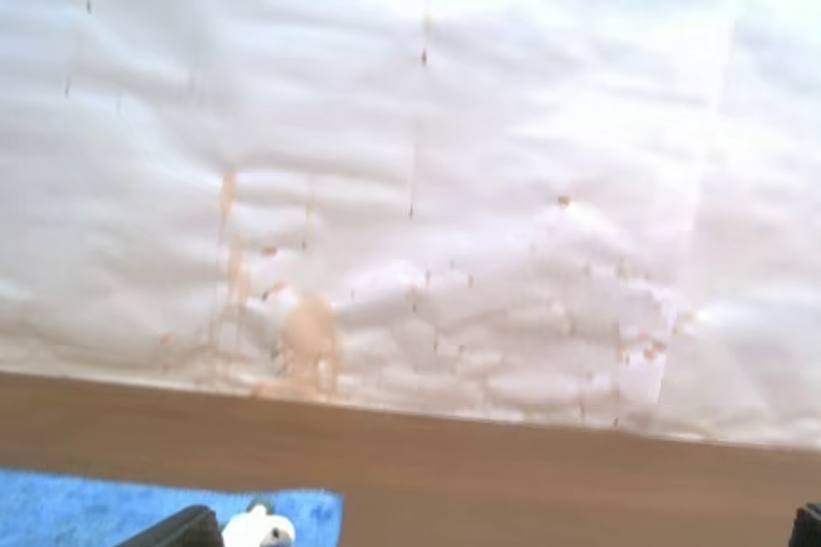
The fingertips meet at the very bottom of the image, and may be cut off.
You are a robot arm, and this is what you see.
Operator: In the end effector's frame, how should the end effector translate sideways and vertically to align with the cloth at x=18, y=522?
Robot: 33.4 cm to the left / 22.0 cm down.
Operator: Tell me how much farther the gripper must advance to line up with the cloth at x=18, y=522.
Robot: ~19.8 cm.
